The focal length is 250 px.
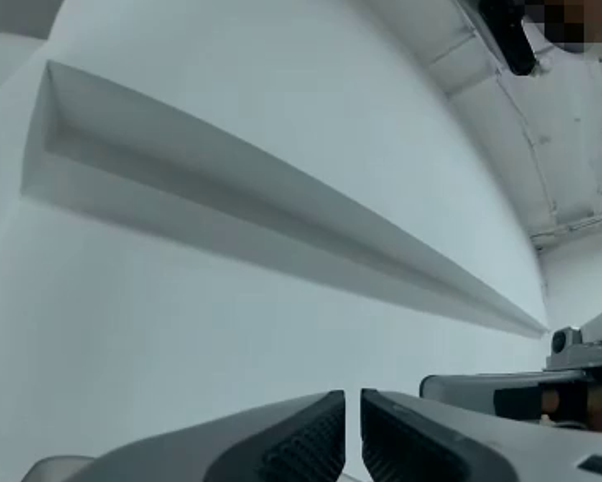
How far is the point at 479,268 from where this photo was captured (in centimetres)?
87.4

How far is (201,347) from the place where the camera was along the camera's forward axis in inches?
15.93

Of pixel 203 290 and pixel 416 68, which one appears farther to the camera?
pixel 416 68

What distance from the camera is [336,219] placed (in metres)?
0.591

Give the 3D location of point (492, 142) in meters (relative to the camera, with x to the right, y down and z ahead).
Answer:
(1.745, -1.000, 1.866)

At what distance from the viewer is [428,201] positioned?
739 millimetres

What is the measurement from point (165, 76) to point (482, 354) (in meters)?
1.645

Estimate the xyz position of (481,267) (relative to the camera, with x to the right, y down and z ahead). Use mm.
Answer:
(775, 99, 896)

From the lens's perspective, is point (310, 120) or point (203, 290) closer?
point (203, 290)

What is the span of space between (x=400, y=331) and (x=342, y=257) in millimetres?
316

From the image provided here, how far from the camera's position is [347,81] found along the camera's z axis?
0.673 meters

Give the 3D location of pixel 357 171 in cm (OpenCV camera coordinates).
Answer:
(12.4, -15.8, 54.5)

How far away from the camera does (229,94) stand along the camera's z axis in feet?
1.332

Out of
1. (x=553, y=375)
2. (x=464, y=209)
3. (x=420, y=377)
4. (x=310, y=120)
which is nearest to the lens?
(x=553, y=375)

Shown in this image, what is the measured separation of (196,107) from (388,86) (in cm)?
81.2

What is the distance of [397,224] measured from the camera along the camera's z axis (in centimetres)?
57.6

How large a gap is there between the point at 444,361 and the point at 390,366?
368mm

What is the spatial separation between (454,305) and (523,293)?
3.895 ft

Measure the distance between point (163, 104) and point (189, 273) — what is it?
277mm

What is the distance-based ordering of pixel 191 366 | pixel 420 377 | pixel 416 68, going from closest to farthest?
pixel 191 366, pixel 420 377, pixel 416 68

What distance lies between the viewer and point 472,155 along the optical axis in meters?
1.471

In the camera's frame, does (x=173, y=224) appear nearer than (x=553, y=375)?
No

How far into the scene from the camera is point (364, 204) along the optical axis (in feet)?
1.706
